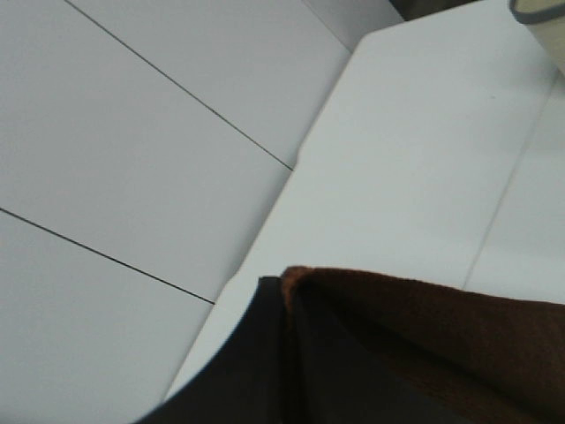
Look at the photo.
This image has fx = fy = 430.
what depth is the spot at x=517, y=95 at
(in m)
0.743
Tell me the distance between the camera and the spot at x=468, y=259. (in m)
0.653
The spot at x=338, y=253 vs the spot at x=216, y=22, which is nearer the lens?
spot at x=338, y=253
the spot at x=272, y=155 further than 0.8 meters from cam
(yes/no)
Yes
Straight-line distance, the spot at x=338, y=253 to the spot at x=468, y=259? (in m)
0.264
Report the point-to-point distance between the spot at x=517, y=95 and the spot at x=216, y=22. (in m)
0.663
Compute the norm of the vector from the spot at x=526, y=159 to the spot at x=272, y=155. (in m)
0.615
